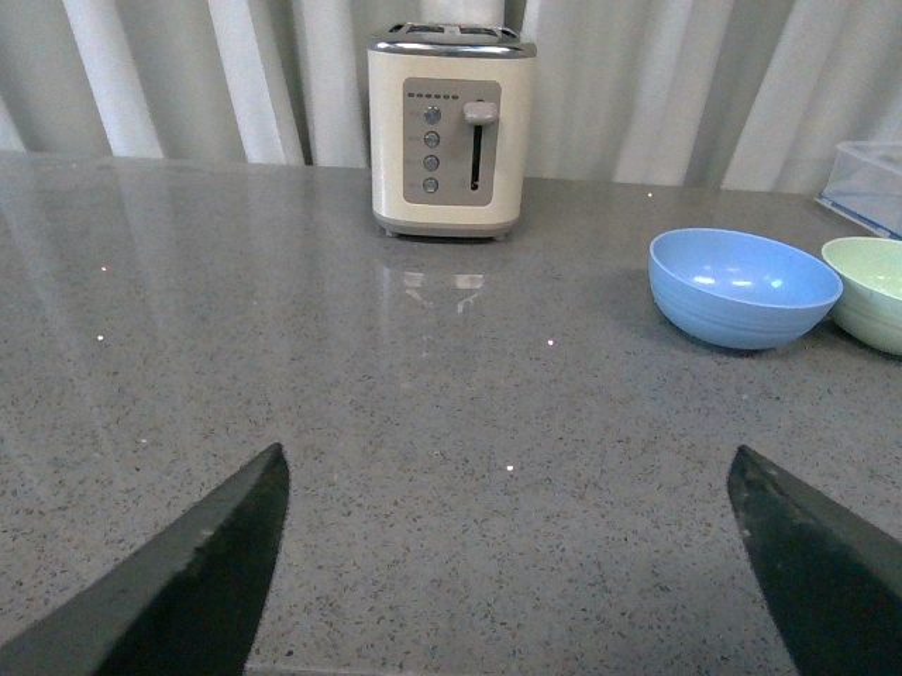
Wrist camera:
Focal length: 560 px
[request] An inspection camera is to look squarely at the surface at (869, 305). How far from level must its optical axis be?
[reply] 20°
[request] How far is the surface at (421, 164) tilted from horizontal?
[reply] 88°
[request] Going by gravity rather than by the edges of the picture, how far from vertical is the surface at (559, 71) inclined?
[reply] 6°
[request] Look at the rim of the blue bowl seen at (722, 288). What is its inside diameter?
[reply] 0.127 m
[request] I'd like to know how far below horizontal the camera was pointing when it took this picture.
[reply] 31°
